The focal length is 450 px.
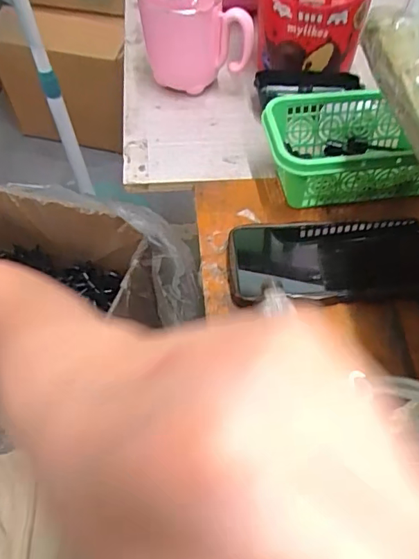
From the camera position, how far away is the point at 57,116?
118.8 centimetres

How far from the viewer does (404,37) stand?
0.304 metres

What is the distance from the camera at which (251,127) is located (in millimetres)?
489

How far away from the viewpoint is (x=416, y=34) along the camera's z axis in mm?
295

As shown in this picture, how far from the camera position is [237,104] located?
0.519 m

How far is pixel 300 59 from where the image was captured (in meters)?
0.508

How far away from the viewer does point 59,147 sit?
1.709 metres

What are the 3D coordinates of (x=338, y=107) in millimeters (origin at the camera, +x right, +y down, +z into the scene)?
(123, -147, 428)

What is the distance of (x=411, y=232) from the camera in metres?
0.417

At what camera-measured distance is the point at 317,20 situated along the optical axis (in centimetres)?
47.3

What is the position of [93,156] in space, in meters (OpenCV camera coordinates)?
(-0.361, -0.373, 1.657)

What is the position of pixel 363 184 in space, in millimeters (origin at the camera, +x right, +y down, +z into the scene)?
(138, -75, 392)
